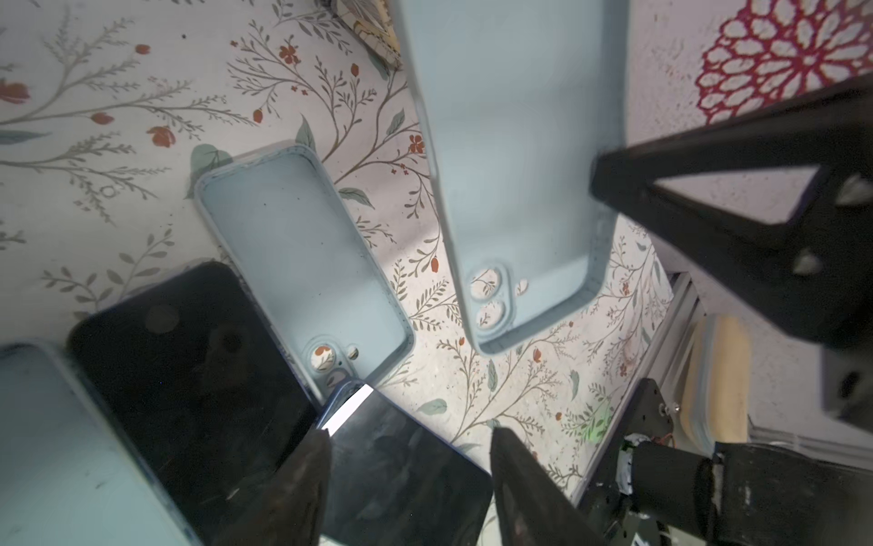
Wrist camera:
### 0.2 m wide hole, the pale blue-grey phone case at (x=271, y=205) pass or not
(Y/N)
Y

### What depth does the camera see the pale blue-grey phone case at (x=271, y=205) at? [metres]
0.183

